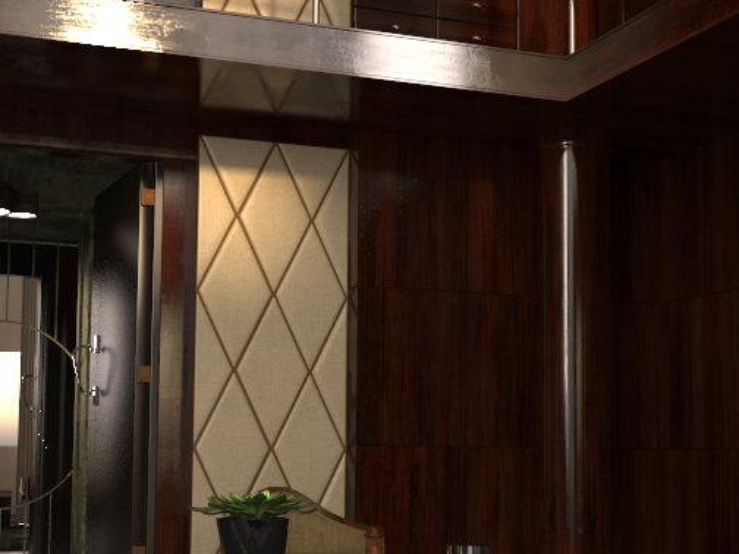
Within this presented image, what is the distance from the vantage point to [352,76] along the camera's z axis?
4.38 metres

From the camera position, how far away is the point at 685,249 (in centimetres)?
530

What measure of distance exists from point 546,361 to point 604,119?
930 millimetres

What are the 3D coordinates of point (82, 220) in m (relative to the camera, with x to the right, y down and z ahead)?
(-1.42, -0.28, 6.50)

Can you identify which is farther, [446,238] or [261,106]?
[446,238]

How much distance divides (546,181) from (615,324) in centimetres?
75

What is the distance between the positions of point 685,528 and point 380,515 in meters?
1.26

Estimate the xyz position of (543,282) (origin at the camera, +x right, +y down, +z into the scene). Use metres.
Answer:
(0.66, 0.02, 4.96)

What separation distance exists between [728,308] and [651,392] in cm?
56

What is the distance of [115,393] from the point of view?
5.17 meters

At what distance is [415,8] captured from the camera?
17.7 ft

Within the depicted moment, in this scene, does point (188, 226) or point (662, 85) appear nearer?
point (662, 85)

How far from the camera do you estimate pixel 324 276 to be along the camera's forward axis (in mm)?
5040

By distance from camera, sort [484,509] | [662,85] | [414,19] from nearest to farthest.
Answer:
1. [662,85]
2. [484,509]
3. [414,19]

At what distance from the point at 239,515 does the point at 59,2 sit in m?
2.05

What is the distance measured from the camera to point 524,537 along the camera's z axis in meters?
5.09

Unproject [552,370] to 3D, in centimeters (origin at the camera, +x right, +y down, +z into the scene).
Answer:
(69, 35, 488)

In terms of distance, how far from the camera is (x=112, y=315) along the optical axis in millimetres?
5290

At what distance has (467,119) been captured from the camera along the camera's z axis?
4.91m

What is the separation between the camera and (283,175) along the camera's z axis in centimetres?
503

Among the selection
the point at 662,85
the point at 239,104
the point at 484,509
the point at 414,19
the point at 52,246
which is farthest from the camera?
the point at 52,246

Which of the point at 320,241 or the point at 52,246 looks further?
the point at 52,246

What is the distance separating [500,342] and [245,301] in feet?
3.40
